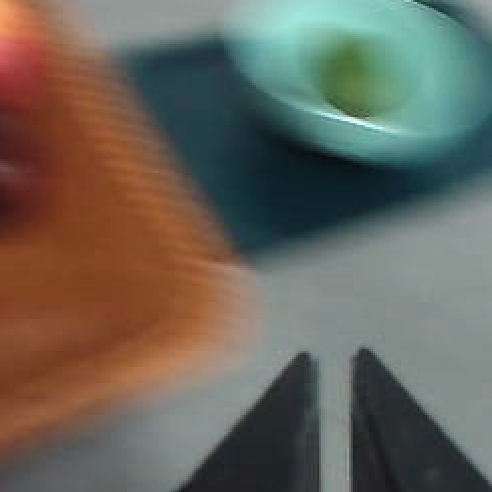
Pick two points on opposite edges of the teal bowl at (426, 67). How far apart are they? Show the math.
True size ~ 17.8 cm
Edge pixels: (224, 36), (490, 109)
Apparent size = sqrt((490 - 224)**2 + (109 - 36)**2) = 276 px
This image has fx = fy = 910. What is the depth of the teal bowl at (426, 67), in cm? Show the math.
Distance from the camera = focal length * true size / apparent size = 910 * 17.8 / 276 = 58.7 cm
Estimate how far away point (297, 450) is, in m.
0.094
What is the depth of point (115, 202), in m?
0.432
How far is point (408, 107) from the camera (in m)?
0.529
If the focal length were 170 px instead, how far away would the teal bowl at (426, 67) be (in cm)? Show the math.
Distance from the camera = focal length * true size / apparent size = 170 * 17.8 / 276 = 11.0 cm
